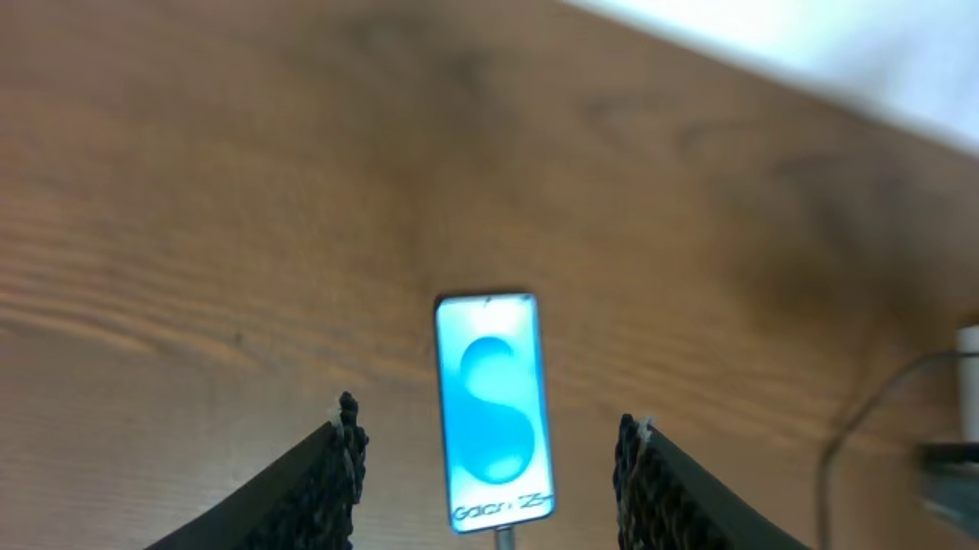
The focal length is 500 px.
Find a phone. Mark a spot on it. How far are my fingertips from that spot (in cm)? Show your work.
Where the fingertips would meet: pixel (488, 451), depth ≈ 9.5 cm
Phone: pixel (487, 327), depth ≈ 35.6 cm
Forward = object depth - fingertip depth = 35.6 - 9.5 = 26.1 cm
Right of the fingertips ≈ -0.4 cm
Down from the fingertips ≈ 0.4 cm
Total distance = sqrt(forward^2 + right^2 + down^2) = sqrt(26.1^2 + (-0.4)^2 + 0.4^2) = 26.1 cm
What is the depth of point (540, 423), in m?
0.356
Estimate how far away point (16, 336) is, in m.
0.284
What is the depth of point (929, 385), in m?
0.483
